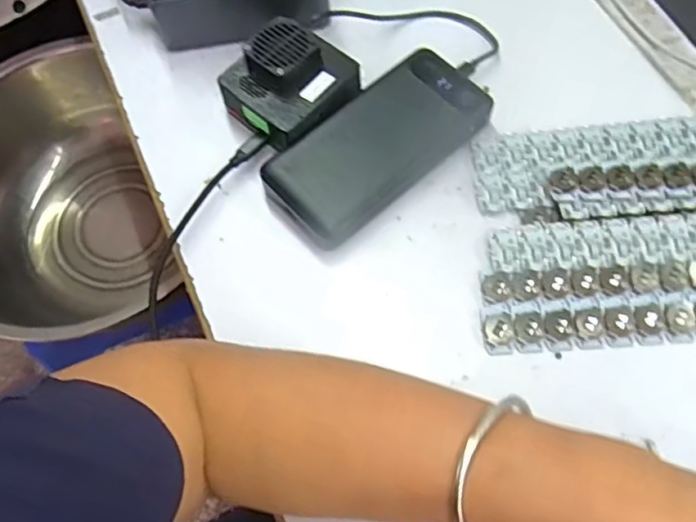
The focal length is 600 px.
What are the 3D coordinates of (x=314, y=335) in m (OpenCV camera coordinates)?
(-0.021, 0.048, 0.383)

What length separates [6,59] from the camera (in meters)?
0.749

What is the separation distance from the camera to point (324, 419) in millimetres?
244

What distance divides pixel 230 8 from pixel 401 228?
215 mm

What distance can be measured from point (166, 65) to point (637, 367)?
39.4 centimetres

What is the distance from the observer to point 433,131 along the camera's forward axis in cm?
41.3

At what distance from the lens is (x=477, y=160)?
41.0 centimetres

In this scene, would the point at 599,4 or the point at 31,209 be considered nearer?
the point at 599,4

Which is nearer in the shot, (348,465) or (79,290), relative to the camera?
(348,465)

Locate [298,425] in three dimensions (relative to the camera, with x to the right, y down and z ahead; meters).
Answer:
(-0.020, 0.066, 0.244)

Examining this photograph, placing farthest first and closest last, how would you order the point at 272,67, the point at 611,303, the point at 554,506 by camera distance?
the point at 272,67, the point at 611,303, the point at 554,506

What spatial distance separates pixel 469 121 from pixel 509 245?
0.094m

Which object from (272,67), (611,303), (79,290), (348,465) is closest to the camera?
(348,465)

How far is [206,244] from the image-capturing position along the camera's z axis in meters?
0.400

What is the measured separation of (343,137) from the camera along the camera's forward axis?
0.411 m

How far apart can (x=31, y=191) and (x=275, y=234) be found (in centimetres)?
52.5

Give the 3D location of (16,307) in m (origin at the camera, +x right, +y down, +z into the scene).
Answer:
(-0.399, 0.056, 0.730)

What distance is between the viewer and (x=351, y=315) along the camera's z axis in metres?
0.384

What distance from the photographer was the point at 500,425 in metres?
0.233

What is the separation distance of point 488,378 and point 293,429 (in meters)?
0.153

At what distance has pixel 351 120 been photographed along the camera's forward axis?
41.4 cm

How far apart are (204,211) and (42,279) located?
439 millimetres

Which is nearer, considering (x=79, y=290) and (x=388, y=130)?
(x=388, y=130)
